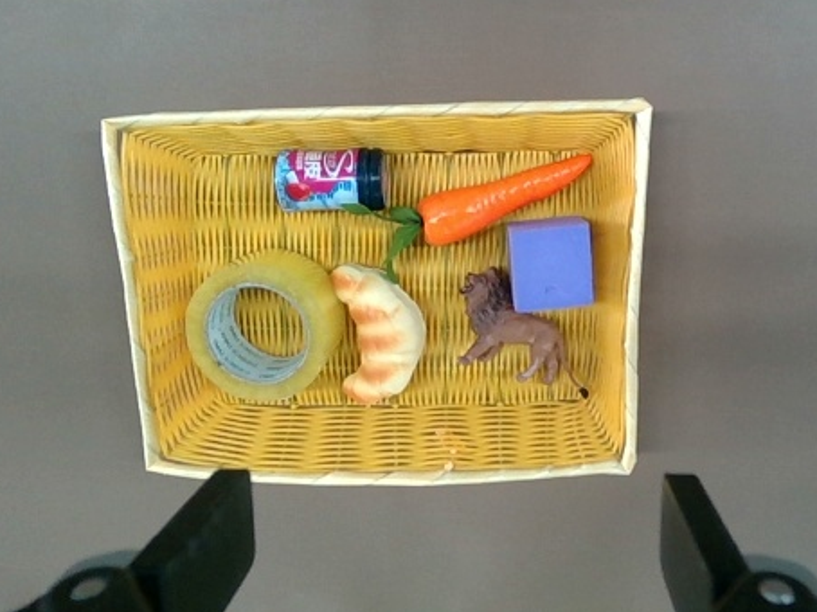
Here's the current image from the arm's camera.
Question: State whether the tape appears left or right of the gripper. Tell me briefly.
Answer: Confirmed: left.

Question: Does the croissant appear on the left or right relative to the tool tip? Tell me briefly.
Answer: It's left for the croissant.

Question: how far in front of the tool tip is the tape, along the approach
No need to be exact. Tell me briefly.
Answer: Around 15 in forward.

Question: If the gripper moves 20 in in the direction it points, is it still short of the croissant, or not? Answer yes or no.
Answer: no

